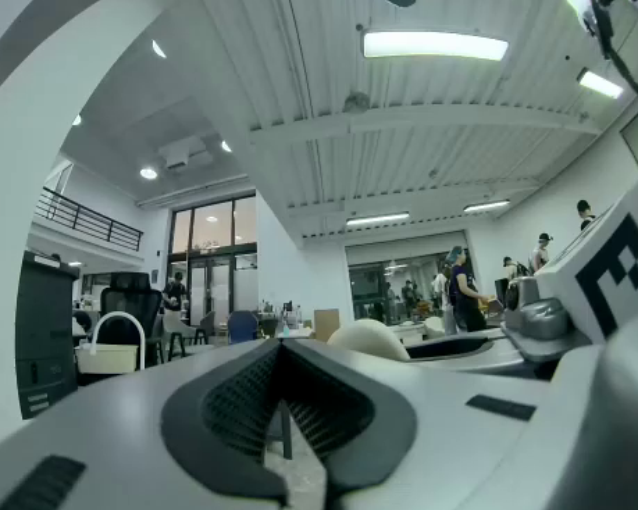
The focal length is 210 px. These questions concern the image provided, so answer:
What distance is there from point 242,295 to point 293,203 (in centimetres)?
316.7

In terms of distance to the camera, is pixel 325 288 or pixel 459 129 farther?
pixel 325 288

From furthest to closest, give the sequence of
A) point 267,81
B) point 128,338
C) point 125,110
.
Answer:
point 125,110 > point 267,81 > point 128,338

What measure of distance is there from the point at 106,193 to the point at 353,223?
6590 millimetres

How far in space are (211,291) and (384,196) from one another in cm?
493.7

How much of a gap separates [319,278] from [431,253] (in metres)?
3.129

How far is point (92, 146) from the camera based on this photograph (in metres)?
2.911

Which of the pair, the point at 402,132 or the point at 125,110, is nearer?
the point at 402,132

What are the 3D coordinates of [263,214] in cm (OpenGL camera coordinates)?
(-146.8, 107.8, -539.6)

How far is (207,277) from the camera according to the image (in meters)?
5.449

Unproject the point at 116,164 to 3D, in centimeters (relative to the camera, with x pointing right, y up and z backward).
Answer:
(-534.6, 239.5, -371.2)

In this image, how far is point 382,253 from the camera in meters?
5.552

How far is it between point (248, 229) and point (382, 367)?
6.064 m

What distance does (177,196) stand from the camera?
211.68 inches

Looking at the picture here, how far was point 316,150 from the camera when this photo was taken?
225.6 centimetres

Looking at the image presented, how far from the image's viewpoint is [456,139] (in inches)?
91.05

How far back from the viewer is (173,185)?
5.267 m

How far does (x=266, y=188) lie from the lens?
8.292 ft

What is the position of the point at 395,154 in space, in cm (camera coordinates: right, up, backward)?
(102.0, 126.1, -253.5)

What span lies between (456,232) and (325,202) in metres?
4.347

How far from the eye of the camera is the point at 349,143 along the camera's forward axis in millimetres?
2237

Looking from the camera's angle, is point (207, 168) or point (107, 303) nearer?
point (107, 303)

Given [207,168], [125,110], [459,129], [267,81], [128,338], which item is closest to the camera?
[128,338]
